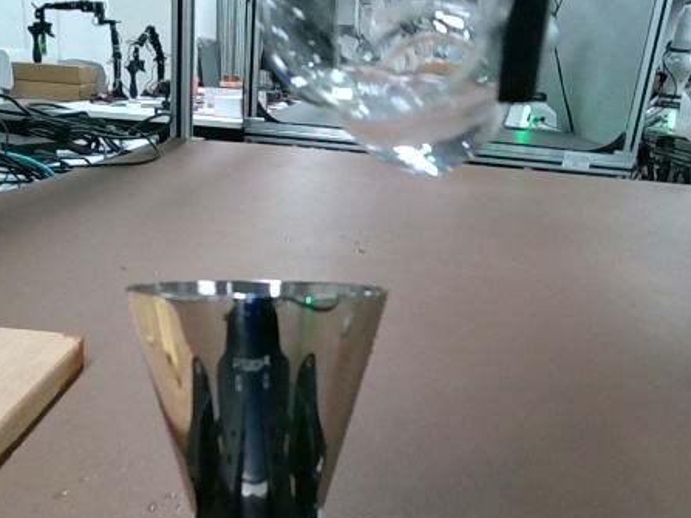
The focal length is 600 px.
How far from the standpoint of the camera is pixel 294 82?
0.20 metres

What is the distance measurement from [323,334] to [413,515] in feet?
0.56

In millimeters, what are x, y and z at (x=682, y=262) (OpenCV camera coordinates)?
(359, 4, 660)

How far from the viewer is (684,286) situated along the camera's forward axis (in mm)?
573

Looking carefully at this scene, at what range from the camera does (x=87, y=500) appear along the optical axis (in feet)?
0.73

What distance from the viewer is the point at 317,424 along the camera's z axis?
0.331 feet

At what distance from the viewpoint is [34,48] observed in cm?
236.2

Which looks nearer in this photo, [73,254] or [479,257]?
[73,254]

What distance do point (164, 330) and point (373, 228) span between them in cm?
59.1

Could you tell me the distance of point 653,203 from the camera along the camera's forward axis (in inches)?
39.80

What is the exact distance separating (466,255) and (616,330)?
185 mm

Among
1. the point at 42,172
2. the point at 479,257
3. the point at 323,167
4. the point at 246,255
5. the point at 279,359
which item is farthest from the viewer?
the point at 323,167

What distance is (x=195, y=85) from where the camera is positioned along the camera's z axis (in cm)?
126.6

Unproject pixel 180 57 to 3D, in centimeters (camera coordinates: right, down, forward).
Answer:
(-33.9, -41.0, 121.2)

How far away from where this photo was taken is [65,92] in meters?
2.22

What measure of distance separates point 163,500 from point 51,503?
42 millimetres

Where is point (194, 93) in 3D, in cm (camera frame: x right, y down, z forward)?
(-32.5, -35.3, 127.0)

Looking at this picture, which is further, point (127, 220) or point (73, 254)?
point (127, 220)

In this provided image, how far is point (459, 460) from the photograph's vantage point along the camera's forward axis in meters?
0.28

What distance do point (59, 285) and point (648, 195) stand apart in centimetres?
99.2

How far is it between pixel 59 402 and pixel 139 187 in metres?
0.53

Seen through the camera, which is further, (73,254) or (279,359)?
(73,254)

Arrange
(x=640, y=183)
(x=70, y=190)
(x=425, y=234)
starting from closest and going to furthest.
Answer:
1. (x=425, y=234)
2. (x=70, y=190)
3. (x=640, y=183)
